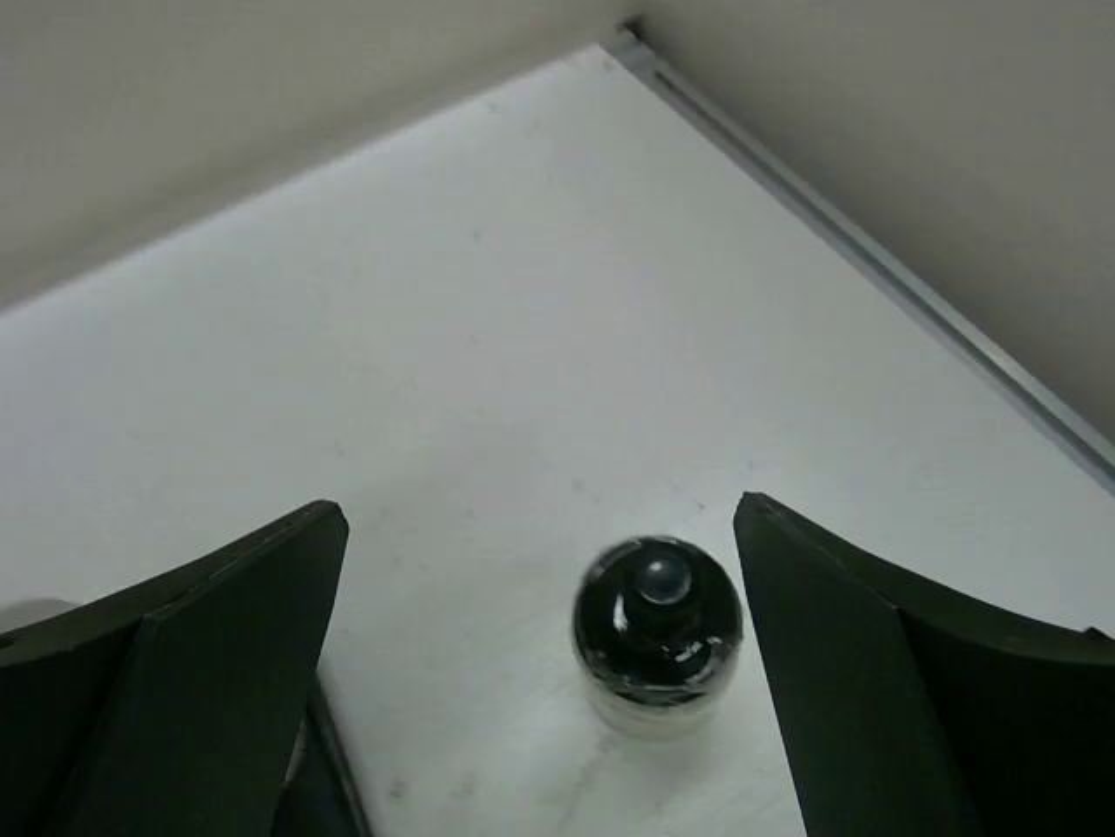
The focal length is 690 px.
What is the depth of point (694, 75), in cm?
58.1
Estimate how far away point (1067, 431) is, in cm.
37.4
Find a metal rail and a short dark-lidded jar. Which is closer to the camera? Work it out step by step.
Metal rail: at (871, 262), depth ≈ 45.2 cm
Short dark-lidded jar: at (659, 632), depth ≈ 21.2 cm
Compare the depths: 21.2 < 45.2
Answer: short dark-lidded jar
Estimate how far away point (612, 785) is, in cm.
30.4
